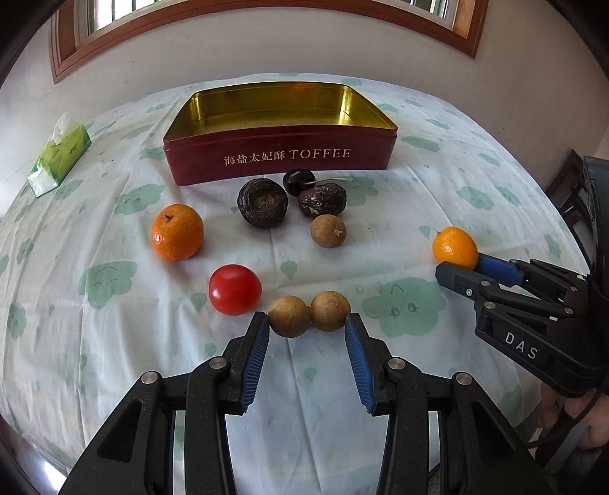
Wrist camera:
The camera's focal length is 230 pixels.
**What's the distance from my viewpoint to point x=446, y=293? Round it.**
0.16 m.

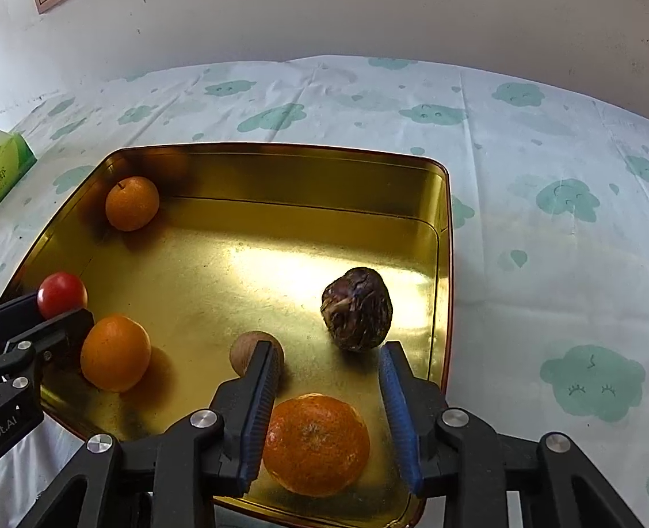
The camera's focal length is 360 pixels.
**What's the distance from my viewpoint to point x=306, y=432? Round it.**
0.12 m.

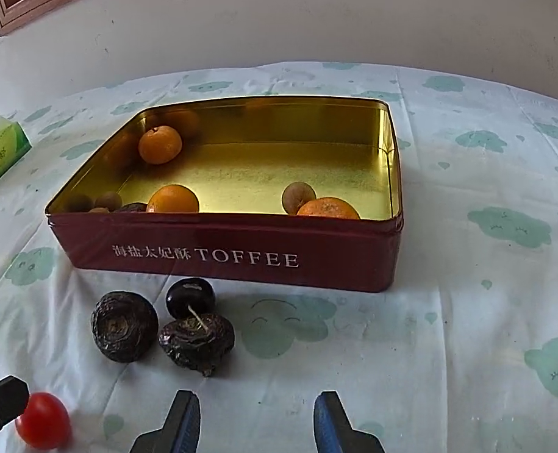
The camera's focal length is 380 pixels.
**What's the distance from my viewpoint to point x=485, y=442? Round it.**
0.13 m.

